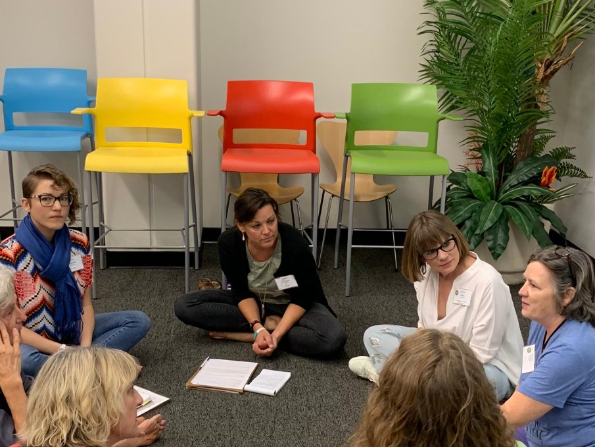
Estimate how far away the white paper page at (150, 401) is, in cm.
237.5
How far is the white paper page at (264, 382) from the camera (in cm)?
252.9
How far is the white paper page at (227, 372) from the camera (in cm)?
258.2
